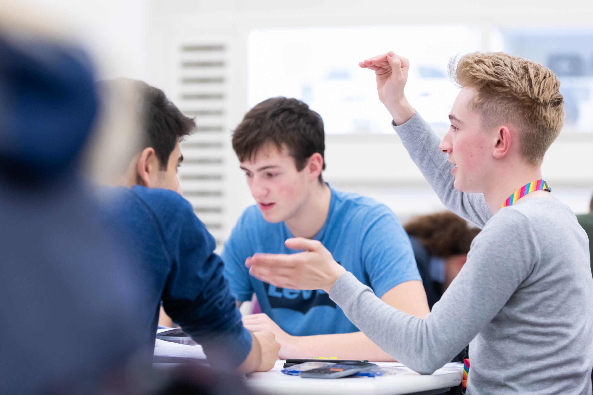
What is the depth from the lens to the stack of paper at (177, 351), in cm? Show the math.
Edges: (153, 352), (205, 356)
True size across the view ≈ 9.9 cm
Size in the image = √((205 − 153)² + (356 − 352)²) = 52 px
Focal length ≈ 2370 px
Distance = focal length × true size ÷ size in the image = 2370 × 9.9 ÷ 52 = 451.2 cm
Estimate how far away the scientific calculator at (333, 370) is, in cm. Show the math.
Edges: (299, 375), (376, 366)
True size across the view ≈ 14.2 cm
Size in the image = √((376 − 299)² + (375 − 366)²) = 78 px
Distance = focal length × true size ÷ size in the image = 2370 × 14.2 ÷ 78 = 431.5 cm
